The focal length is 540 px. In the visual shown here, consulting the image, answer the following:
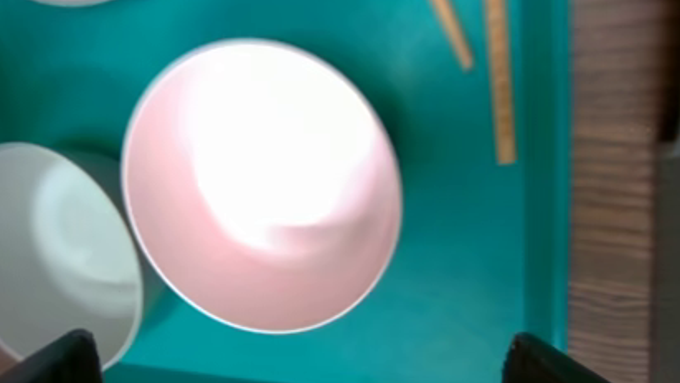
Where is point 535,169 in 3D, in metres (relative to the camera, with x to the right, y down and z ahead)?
(0.079, -0.009, 0.224)

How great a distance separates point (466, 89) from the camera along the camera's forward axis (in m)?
0.227

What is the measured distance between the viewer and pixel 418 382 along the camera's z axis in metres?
0.268

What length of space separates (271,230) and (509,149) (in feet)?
0.380

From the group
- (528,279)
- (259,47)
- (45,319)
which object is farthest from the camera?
(45,319)

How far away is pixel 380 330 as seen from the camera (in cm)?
26.6

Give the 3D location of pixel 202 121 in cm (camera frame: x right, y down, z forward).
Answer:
(-6.6, -3.4, 25.0)

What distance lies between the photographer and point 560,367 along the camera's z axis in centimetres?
8.2

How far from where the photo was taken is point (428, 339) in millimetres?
260

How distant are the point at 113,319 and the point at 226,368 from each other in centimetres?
6.9

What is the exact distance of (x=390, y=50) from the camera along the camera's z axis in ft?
0.756

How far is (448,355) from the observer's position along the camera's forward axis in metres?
0.260

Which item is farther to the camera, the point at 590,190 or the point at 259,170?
the point at 259,170

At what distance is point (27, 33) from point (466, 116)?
23.6 centimetres

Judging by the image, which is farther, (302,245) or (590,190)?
(302,245)

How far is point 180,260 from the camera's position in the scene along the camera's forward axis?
24.4cm

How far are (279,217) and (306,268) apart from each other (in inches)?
1.09

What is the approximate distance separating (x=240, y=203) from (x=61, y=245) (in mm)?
121

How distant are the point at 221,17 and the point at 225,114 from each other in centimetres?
4.6

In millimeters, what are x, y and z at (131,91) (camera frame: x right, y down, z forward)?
(-109, -52, 269)

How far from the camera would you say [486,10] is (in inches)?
8.53

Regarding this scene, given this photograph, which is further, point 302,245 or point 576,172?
point 302,245

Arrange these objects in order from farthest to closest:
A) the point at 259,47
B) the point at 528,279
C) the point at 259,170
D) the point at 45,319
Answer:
the point at 45,319, the point at 259,170, the point at 528,279, the point at 259,47
